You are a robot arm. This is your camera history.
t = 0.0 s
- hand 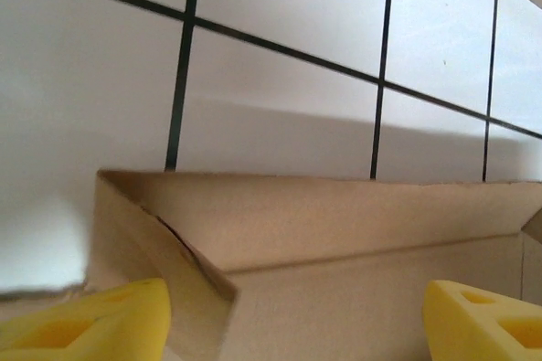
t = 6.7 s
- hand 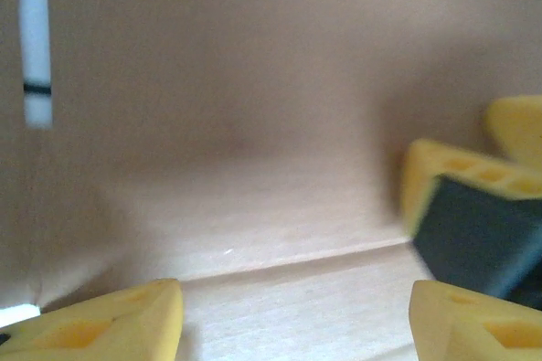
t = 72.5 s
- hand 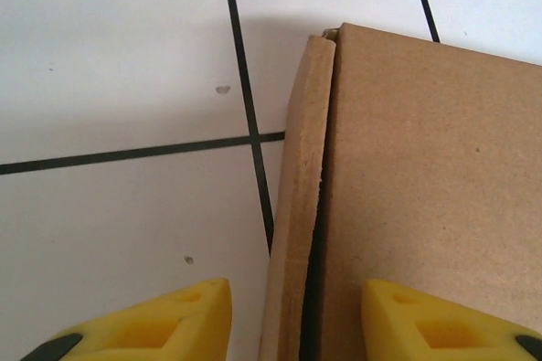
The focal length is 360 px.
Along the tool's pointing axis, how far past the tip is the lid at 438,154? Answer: About 35 mm along the axis.
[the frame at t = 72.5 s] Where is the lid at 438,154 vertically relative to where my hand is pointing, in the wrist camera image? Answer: A correction of 25 mm up.
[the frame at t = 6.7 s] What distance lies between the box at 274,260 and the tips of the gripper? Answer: approx 44 mm
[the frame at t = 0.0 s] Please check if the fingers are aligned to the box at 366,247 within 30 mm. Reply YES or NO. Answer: NO
